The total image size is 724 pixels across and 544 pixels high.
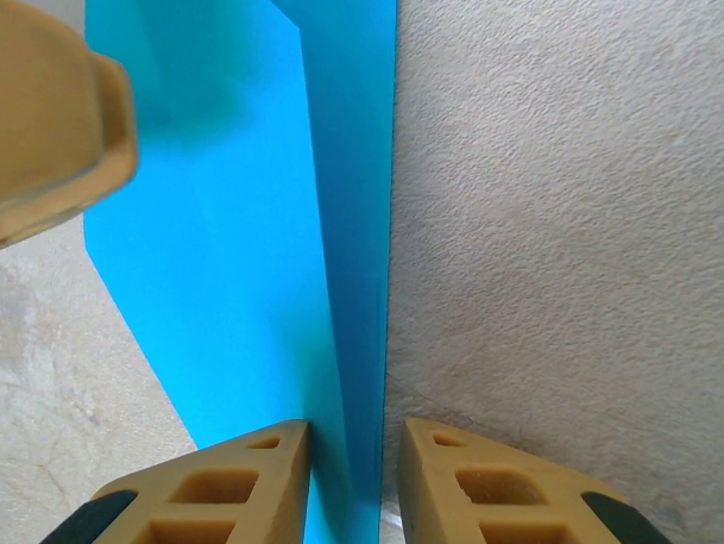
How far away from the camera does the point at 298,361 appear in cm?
10.5

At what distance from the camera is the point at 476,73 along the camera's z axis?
79 millimetres

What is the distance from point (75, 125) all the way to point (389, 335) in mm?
63

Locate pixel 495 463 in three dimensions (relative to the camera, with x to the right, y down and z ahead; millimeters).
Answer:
(21, 29, 72)

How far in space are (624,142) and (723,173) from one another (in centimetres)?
1.3

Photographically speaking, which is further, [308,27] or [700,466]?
[308,27]

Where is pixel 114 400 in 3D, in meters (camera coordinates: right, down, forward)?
(-0.078, 0.040, 0.145)

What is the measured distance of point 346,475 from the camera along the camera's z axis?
9.9cm

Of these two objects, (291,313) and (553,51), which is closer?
(553,51)

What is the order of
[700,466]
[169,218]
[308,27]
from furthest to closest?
[169,218]
[308,27]
[700,466]

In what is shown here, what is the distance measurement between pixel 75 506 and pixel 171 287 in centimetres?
10.2

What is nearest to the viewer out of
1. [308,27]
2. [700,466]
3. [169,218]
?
[700,466]

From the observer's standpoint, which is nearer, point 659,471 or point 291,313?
point 659,471

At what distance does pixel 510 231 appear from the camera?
0.260 ft

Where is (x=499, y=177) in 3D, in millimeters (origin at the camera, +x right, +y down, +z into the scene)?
(23, -16, 79)

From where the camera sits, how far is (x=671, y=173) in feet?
0.220

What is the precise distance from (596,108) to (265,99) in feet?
0.212

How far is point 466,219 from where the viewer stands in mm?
83

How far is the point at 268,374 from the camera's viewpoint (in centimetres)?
11.1

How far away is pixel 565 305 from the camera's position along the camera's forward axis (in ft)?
0.249

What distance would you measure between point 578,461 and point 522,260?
34mm

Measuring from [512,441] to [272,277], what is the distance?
6.0 centimetres

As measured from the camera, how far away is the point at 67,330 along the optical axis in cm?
15.6
